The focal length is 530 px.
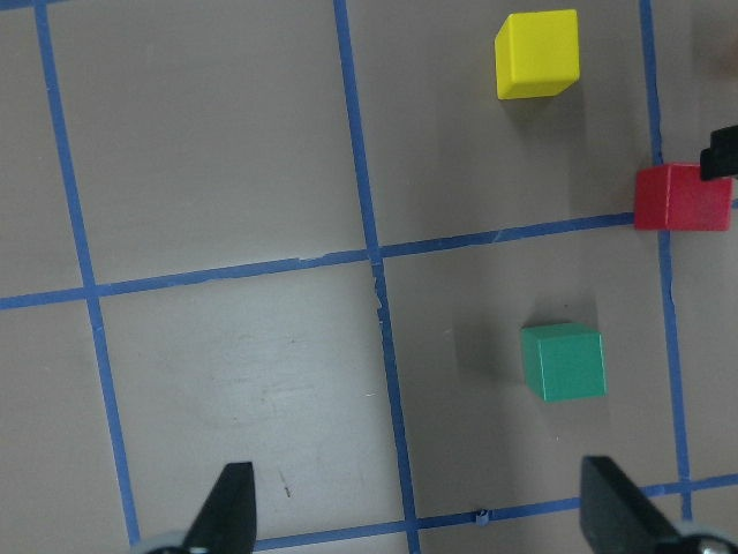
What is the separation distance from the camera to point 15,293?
446mm

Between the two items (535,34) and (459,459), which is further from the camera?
(459,459)

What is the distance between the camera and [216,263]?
0.445m

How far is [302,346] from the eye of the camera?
1.480 ft

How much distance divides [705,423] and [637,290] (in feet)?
0.431

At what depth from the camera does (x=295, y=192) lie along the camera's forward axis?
0.440 metres

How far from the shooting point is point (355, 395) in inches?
17.91

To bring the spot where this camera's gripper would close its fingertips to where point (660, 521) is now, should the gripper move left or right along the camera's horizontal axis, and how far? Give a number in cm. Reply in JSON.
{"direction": "right", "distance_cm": 4.8}

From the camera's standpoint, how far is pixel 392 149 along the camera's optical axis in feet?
1.436

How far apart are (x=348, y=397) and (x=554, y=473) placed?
189 millimetres

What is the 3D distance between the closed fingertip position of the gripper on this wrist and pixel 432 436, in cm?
31.1

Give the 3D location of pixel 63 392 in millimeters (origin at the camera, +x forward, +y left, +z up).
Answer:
(453, 261, -97)

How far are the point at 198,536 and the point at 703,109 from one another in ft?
1.602

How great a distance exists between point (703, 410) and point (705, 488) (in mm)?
71

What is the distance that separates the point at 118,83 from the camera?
43.2cm

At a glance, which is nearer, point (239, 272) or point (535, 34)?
point (535, 34)

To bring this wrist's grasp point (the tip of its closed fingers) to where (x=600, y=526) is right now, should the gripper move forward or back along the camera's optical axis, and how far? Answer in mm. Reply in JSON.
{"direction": "back", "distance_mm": 28}

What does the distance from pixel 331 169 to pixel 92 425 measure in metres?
0.297

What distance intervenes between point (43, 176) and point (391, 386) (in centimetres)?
33.6

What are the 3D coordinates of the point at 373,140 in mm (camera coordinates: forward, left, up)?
(437, -1, 113)

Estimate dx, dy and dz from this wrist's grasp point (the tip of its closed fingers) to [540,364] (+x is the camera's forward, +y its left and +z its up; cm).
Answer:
(24.5, -11.5, -0.7)

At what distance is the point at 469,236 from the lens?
1.457 feet

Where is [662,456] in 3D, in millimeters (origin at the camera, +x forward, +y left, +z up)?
(461, -251, -153)

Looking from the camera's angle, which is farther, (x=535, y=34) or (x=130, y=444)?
(x=130, y=444)

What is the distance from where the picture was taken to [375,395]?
0.455 m
